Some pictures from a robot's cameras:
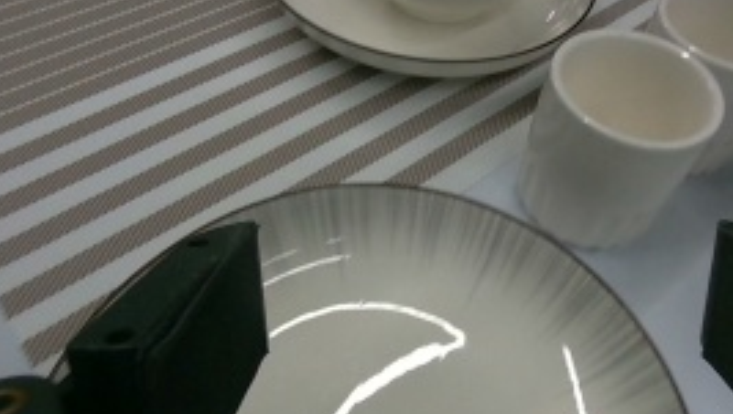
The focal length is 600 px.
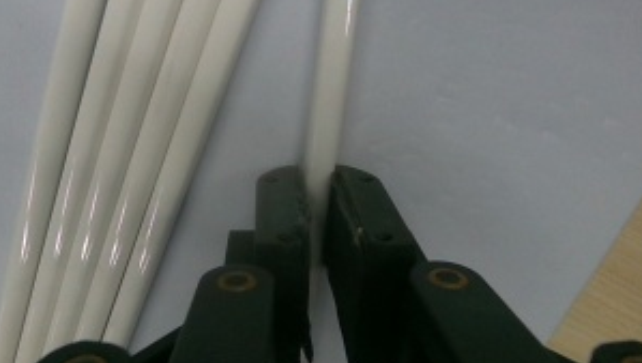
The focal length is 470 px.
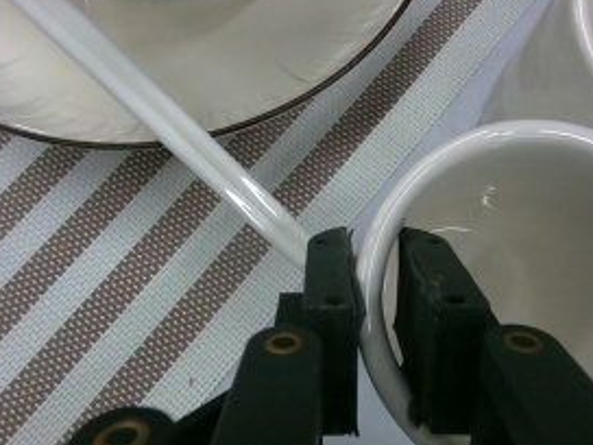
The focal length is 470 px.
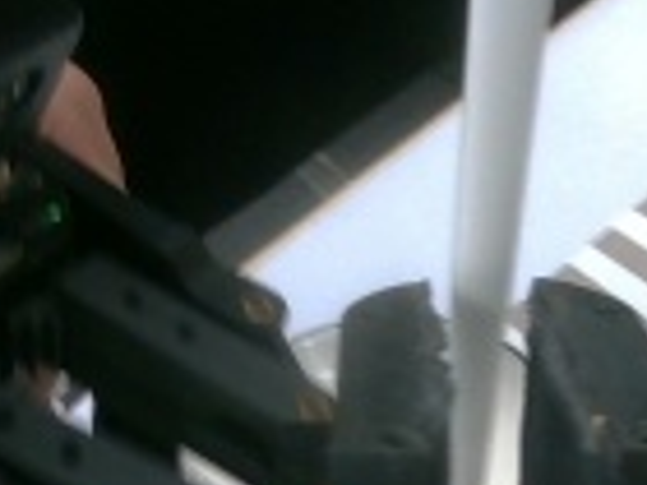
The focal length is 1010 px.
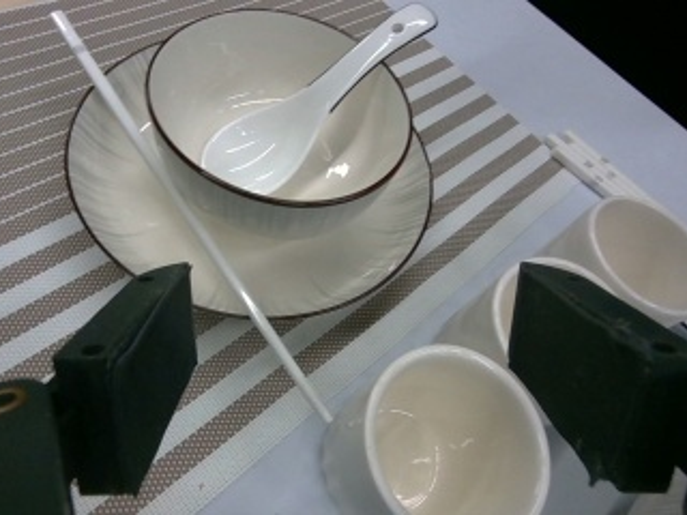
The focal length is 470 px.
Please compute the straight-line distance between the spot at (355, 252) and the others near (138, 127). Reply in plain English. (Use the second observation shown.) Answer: 56 mm
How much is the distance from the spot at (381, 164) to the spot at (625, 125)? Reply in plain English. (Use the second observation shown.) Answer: ~57 mm
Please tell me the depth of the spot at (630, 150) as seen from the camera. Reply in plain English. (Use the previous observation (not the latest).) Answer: Depth: 413 mm.
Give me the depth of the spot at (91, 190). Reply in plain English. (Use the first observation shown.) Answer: Maybe 263 mm.
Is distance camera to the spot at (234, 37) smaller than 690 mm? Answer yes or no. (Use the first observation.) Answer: yes
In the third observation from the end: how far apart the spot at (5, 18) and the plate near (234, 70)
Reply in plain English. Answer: Straight line: 79 mm.
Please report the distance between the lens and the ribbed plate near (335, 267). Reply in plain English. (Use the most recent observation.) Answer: Close to 239 mm.
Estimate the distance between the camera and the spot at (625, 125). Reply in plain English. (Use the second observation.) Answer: 114 mm or so.
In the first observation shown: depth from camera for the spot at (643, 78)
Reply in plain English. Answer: Estimated at 230 mm.
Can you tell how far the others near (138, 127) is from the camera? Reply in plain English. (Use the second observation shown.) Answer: Maybe 98 mm.
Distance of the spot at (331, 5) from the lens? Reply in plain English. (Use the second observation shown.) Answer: The depth is 100 mm.
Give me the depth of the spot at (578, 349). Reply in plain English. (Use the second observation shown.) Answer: It's about 147 mm away.
